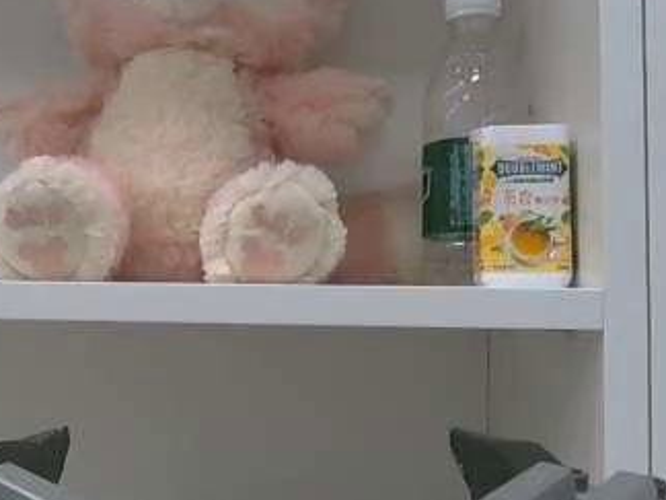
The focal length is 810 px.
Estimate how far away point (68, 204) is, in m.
0.39
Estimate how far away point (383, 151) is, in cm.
57.0
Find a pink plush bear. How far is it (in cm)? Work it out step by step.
Location: (171, 169)
Opposite edges: (31, 96), (386, 100)
Size in the image = sqrt((386 - 31)**2 + (100 - 96)**2) = 355 px
Actual size ~ 21.8 cm
Distance = focal length * actual size / size in the image = 810 * 21.8 / 355 = 49.7 cm
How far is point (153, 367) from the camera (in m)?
0.61
